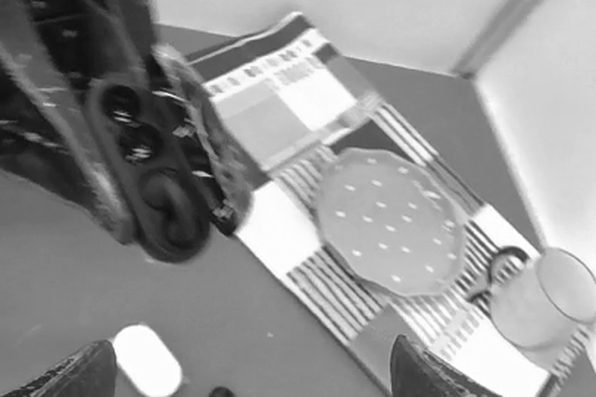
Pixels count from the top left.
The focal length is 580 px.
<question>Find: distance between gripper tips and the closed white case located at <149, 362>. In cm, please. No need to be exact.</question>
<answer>34 cm</answer>
